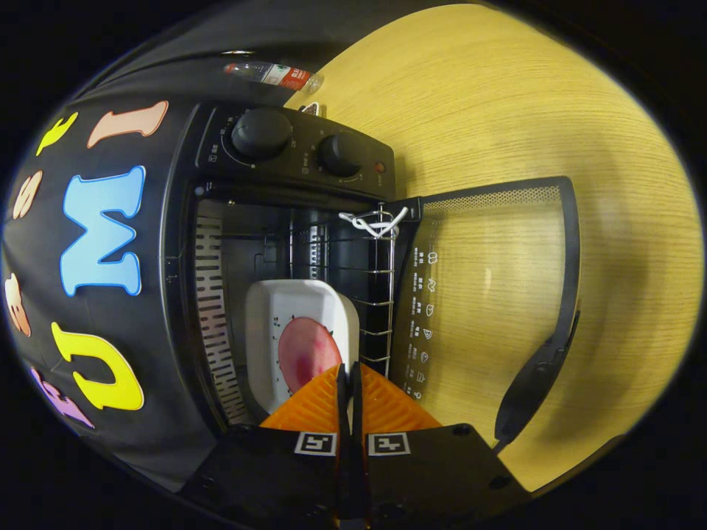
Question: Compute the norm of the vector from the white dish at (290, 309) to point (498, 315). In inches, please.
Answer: Straight line: 6.6 inches.

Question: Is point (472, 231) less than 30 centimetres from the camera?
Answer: Yep

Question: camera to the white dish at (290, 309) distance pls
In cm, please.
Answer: Around 19.9 centimetres.

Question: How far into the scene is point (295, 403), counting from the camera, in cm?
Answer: The camera is 9.4 centimetres from point (295, 403).

